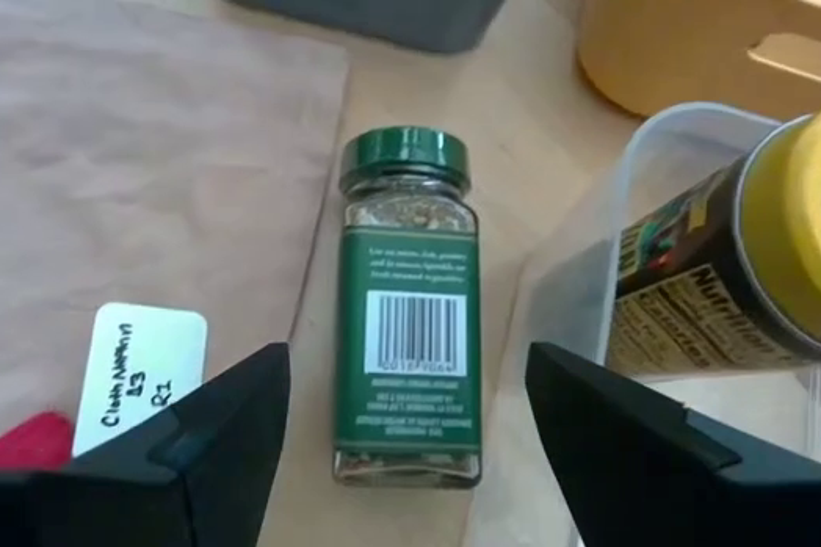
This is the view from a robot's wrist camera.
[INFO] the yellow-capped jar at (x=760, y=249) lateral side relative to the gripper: right
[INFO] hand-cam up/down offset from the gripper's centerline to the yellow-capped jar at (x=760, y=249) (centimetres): up: 3
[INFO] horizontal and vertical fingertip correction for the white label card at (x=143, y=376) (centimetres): left: 8, down: 3
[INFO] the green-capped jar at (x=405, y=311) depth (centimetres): 14
